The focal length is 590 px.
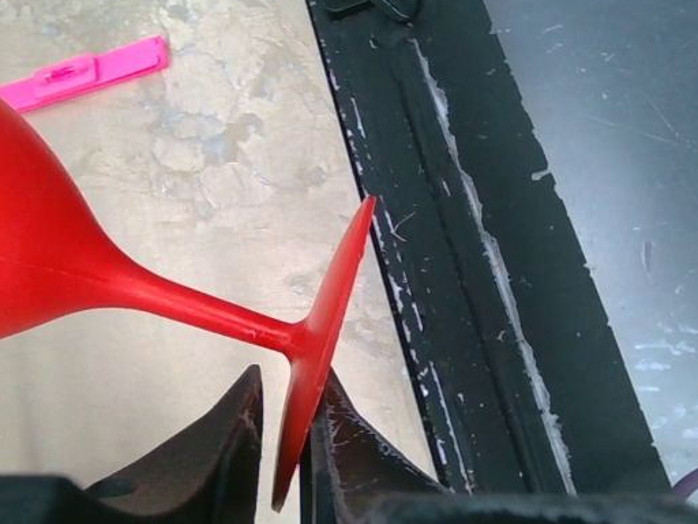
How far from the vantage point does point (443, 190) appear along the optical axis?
0.368 metres

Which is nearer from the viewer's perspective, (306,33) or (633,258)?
(633,258)

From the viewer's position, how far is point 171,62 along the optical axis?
1.431ft

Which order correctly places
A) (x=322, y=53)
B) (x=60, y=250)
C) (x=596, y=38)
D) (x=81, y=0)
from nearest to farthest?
(x=60, y=250) < (x=596, y=38) < (x=322, y=53) < (x=81, y=0)

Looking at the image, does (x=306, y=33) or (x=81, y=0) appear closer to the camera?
(x=306, y=33)

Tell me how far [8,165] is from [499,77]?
0.325m

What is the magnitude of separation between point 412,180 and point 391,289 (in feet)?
0.233

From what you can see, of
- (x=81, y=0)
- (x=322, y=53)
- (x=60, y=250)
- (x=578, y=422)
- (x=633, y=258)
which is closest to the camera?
(x=60, y=250)

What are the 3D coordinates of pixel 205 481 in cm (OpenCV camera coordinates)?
(-1.9, 2.9, 7.6)

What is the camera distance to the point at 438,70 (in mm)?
389

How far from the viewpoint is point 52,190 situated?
12.4 centimetres

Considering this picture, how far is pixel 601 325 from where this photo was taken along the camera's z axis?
1.075 feet

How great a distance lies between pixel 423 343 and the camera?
0.344 m

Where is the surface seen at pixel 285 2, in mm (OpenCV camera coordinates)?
(-47, -191, 434)

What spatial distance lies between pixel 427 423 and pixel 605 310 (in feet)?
0.385

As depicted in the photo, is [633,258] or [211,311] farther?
[633,258]

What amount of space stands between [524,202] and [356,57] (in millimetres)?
153

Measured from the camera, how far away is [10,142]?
0.395 ft

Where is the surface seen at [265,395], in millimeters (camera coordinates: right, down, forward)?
(-51, 81, 352)

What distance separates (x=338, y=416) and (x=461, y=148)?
28.9 cm

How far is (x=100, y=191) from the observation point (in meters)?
0.414

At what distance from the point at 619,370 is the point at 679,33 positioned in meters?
0.212

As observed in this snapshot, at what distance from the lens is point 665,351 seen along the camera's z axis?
31.9 cm
